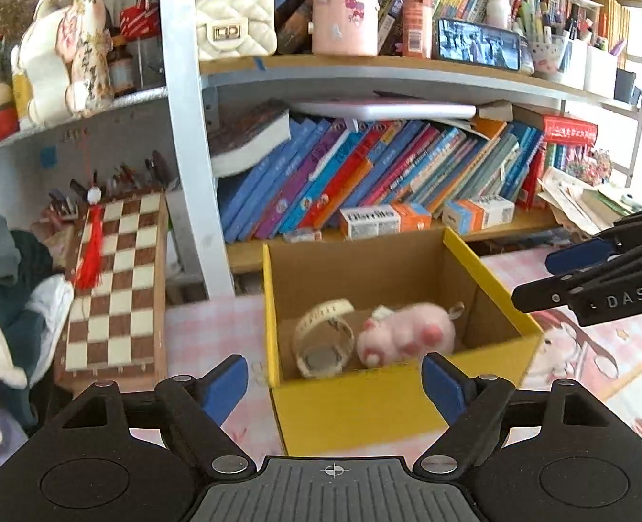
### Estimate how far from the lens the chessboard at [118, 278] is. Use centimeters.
The camera is 40 cm from the chessboard at [118, 278].

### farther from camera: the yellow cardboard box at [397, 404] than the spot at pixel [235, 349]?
no

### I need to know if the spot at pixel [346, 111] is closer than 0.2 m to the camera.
no

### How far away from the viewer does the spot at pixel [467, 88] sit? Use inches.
Depth: 27 in.

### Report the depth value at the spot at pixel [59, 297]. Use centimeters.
Maybe 37 cm.

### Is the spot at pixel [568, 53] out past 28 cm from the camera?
yes

